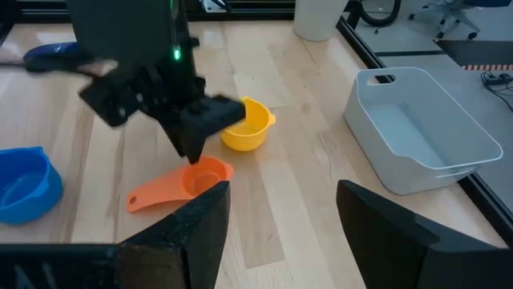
Query: With the photo rotated by two full turns, is the yellow cup seen at (243,136) to the left or right of the bright blue cup seen at (29,163)?
Result: right
Query: Should I tell a person facing the camera to turn to their right from the yellow cup seen at (243,136) to find the bright blue cup seen at (29,163)?
Result: yes
